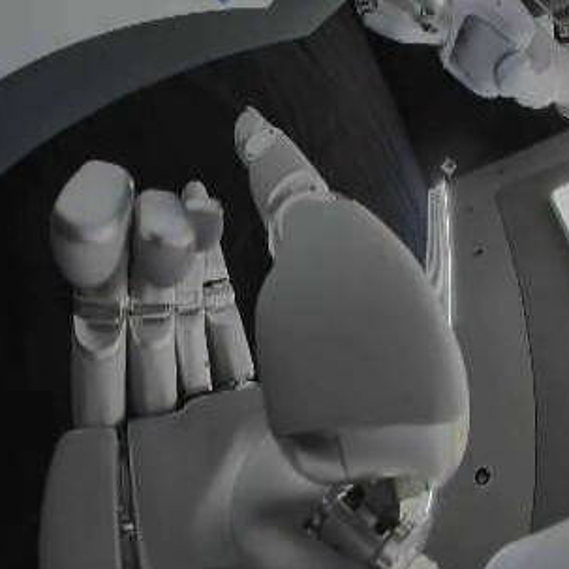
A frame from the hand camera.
[request] What's the z-distance of the surface at <92, 104> from the camera?
(1) 20cm
(2) 12cm
[reply] 1
[request] How far does the surface at <231, 14> sit from the surface at <434, 156>?
(1) 1103cm
(2) 127cm
(3) 261cm
(4) 536cm
[reply] 3
[request] How much distance separates the camera from the surface at <231, 14>?
(1) 55cm
(2) 12cm
(3) 26cm
[reply] 3
[request] Pick the nearer of the surface at <57, 83> and the surface at <434, 156>.
(1) the surface at <57, 83>
(2) the surface at <434, 156>
[reply] 1
